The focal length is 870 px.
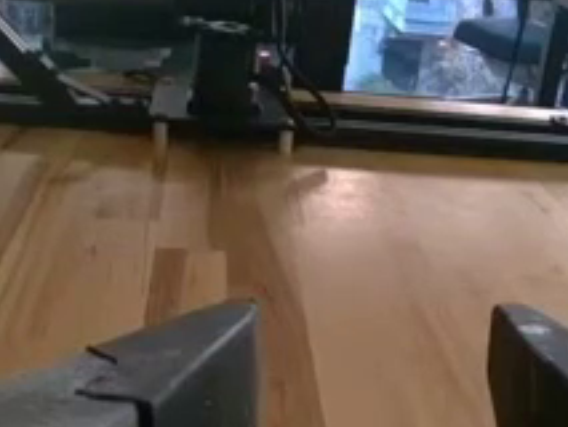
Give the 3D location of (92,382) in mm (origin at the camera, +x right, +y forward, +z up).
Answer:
(-16, 74, -14)

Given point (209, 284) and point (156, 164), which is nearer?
point (209, 284)

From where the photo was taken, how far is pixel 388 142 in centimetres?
78.3

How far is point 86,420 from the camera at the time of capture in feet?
0.21

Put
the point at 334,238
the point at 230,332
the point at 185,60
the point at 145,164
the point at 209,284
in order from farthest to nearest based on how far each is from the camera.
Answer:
the point at 185,60 > the point at 145,164 > the point at 334,238 > the point at 209,284 > the point at 230,332

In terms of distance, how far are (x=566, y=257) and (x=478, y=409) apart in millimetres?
219

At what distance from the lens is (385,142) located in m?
0.78

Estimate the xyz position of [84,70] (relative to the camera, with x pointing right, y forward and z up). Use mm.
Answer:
(-186, 807, 133)

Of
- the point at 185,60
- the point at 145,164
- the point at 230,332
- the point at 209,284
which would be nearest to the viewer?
the point at 230,332

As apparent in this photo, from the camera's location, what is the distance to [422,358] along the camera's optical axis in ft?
1.53

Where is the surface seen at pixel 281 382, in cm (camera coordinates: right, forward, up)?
(-0.1, 43.2, -8.4)

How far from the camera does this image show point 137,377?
0.08 m

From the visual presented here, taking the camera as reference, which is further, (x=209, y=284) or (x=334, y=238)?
(x=334, y=238)

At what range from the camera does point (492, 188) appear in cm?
71.9

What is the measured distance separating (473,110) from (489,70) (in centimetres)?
236.7

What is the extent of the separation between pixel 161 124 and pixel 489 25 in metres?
2.50

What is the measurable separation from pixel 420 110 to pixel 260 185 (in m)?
0.25

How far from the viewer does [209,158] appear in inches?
28.05

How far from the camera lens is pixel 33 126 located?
0.73 metres

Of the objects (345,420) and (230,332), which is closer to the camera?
(230,332)

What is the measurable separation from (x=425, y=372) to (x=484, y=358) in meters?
0.04

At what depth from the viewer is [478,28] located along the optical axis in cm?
301.5

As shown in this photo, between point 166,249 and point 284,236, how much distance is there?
8.5 centimetres
